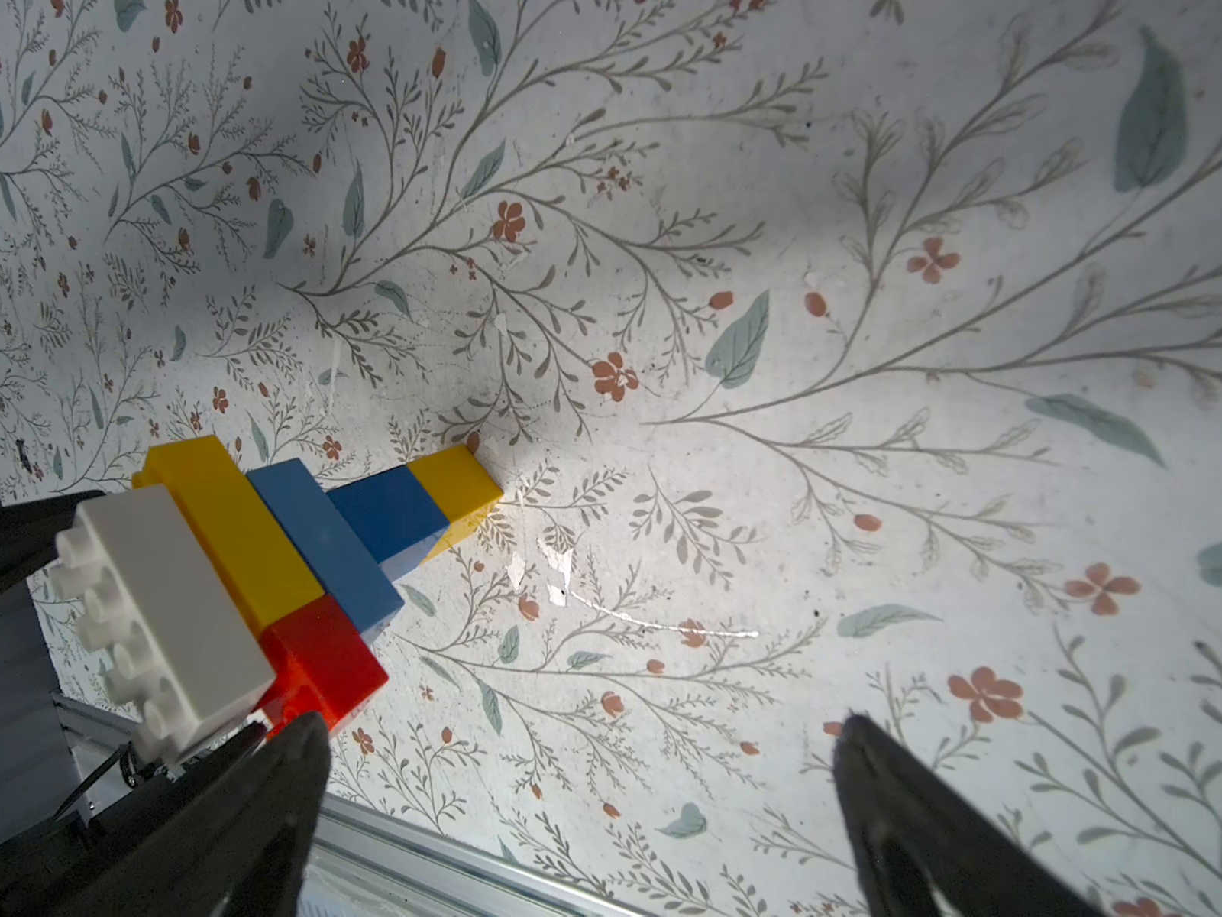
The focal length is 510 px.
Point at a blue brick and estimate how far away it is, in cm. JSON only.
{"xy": [336, 555], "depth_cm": 17.0}
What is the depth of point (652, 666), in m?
0.228
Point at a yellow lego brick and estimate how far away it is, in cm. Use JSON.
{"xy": [265, 575], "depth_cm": 15.2}
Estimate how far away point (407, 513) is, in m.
0.204
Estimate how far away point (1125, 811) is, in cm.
16.1
